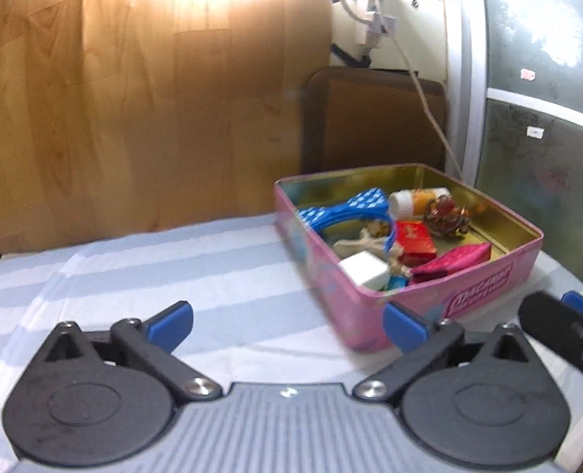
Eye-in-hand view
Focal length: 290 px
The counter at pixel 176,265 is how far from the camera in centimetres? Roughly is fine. 36 centimetres.
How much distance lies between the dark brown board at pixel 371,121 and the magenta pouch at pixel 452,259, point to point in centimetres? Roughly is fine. 32 centimetres.
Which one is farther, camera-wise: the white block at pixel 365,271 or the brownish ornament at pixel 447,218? The brownish ornament.
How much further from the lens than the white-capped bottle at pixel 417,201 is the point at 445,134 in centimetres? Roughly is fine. 16 centimetres.
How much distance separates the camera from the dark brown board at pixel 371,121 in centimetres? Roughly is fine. 49 centimetres.
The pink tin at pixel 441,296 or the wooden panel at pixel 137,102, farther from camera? The wooden panel.
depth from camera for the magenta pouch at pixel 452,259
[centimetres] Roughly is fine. 27 centimetres.
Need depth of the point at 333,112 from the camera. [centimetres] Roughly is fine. 46 centimetres.
